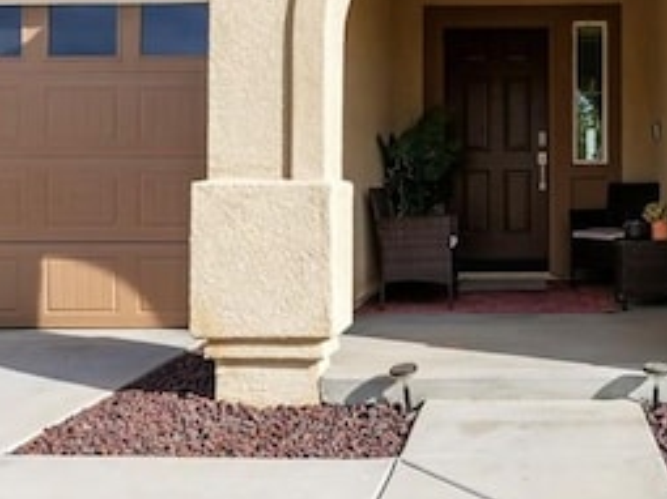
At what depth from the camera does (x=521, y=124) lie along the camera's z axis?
27.8 ft

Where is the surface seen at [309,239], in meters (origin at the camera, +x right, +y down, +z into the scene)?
(-0.11, -0.07, 4.68)

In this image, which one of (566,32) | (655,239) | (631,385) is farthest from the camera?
(566,32)

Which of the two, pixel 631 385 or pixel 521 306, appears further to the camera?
pixel 521 306

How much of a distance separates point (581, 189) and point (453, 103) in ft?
5.24

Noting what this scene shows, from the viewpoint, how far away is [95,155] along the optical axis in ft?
24.1

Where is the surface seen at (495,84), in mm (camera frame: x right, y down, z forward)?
(1668, -1707, 8523)

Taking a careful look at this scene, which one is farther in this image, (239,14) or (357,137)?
(357,137)

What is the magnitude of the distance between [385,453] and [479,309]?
2873mm

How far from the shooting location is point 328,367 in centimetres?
500

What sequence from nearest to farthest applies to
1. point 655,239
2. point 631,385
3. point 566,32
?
point 631,385
point 655,239
point 566,32

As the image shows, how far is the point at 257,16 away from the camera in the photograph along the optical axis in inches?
186

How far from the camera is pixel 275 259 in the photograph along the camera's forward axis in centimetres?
474

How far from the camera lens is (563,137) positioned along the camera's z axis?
8.23m

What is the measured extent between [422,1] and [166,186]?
10.2 ft

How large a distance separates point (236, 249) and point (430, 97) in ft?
13.6

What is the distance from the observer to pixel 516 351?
5.18 metres

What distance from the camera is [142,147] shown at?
285 inches

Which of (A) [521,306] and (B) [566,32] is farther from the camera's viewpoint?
(B) [566,32]

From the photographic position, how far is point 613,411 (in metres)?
4.30

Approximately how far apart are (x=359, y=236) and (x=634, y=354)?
107 inches

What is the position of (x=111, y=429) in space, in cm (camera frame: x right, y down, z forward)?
(-106, 88, 468)

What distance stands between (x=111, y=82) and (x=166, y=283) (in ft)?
5.50
